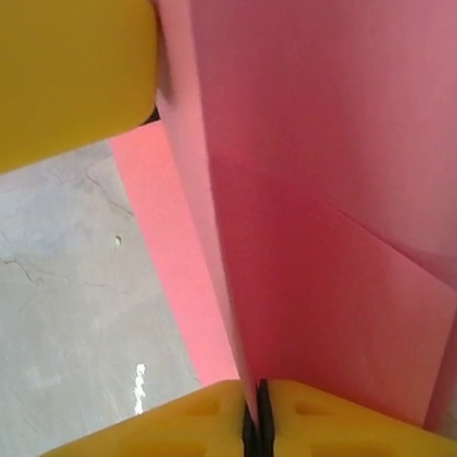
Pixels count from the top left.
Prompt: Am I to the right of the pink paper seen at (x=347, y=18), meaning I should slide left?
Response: no

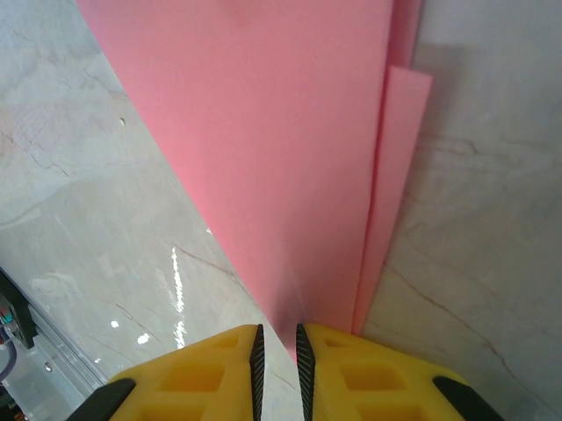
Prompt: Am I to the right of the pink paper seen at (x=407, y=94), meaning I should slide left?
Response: no

